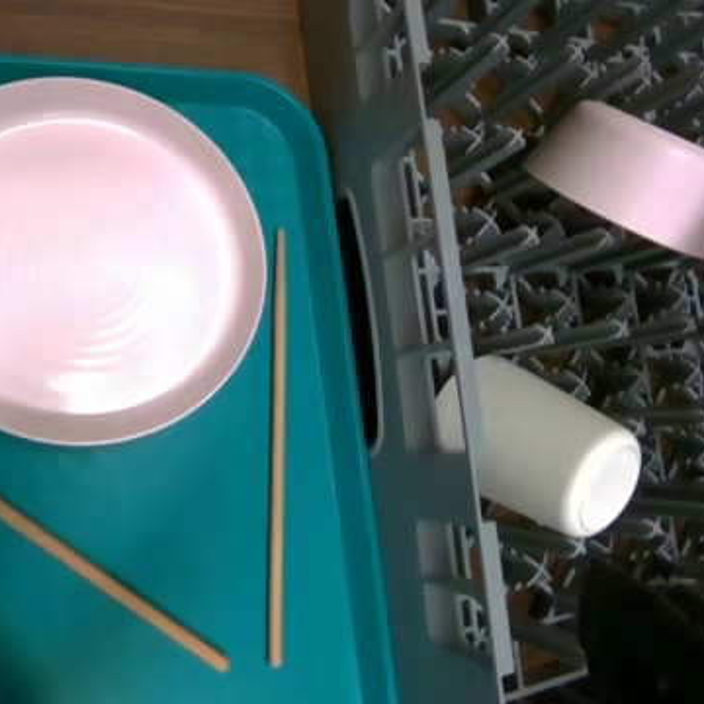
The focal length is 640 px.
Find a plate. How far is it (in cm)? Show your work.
Location: (71, 237)
Endpoints: (70, 79), (70, 442)
Size in the image = 442 - 79 = 363 px
Real size ~ 18.5 cm
Distance = focal length * real size / size in the image = 640 * 18.5 / 363 = 32.6 cm
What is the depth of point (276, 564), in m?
0.344
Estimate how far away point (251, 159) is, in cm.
37.3
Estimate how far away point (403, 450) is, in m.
0.332
